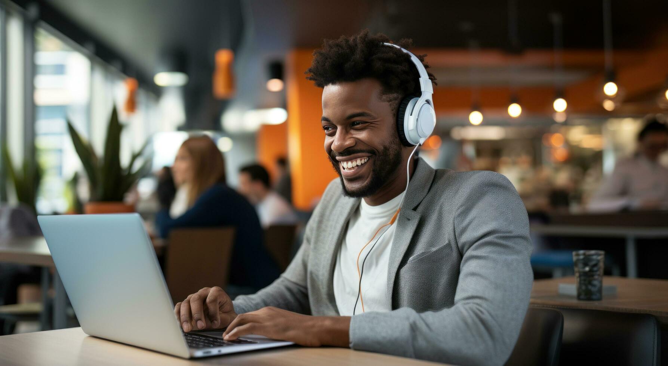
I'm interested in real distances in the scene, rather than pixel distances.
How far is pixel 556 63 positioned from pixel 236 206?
7.84m

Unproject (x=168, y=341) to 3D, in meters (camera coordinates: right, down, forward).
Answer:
(-0.24, 0.23, 0.89)

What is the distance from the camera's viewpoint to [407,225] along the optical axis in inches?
49.8

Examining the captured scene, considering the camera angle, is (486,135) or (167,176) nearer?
(167,176)

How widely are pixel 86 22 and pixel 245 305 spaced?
6.96 metres

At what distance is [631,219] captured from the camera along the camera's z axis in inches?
164

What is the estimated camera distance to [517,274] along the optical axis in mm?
1040

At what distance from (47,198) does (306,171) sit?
10.0ft

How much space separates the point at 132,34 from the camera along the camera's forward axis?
26.5ft

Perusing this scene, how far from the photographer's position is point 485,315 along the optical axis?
0.98 meters

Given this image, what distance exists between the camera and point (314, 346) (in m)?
0.98

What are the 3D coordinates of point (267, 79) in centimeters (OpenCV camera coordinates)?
(-91, -141, 838)

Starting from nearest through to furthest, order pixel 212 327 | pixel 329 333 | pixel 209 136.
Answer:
pixel 329 333 → pixel 212 327 → pixel 209 136

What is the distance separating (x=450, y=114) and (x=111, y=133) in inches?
335

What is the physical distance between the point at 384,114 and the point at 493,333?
52 centimetres

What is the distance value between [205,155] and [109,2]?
429 cm

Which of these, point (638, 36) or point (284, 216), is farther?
point (638, 36)

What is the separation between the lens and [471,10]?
6.80m

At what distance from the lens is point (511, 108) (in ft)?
22.6

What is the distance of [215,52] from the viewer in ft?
30.7

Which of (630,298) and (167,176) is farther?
(167,176)

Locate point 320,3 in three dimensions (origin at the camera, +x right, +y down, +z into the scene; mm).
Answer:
(-132, -1752, 6047)

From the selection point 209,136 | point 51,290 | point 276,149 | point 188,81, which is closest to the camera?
point 209,136
